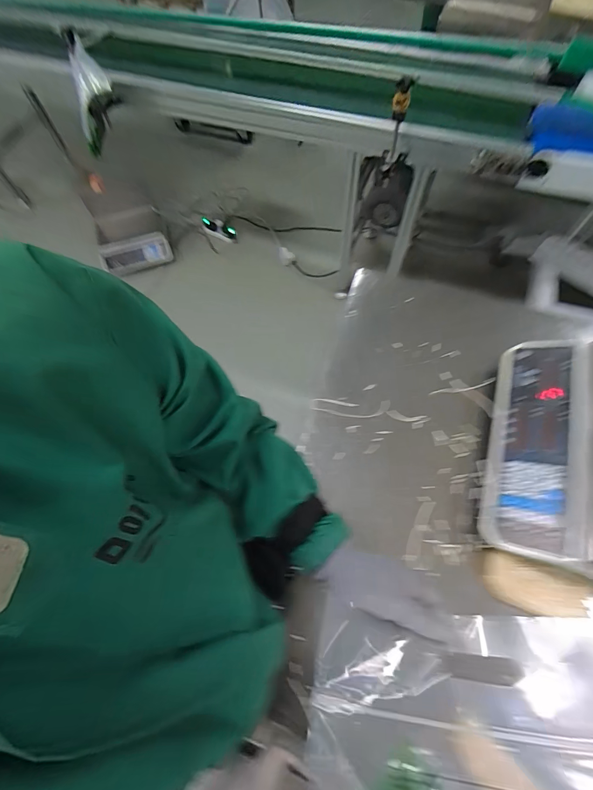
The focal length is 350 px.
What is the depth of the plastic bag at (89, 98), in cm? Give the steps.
Opposite edges: (70, 28), (96, 158)
Physical span ≈ 42.0 cm
Span in pixels = √((96 − 70)² + (158 − 28)²) = 133 px
Distance = focal length × physical span / span in pixels = 350 × 42.0 / 133 = 110.5 cm
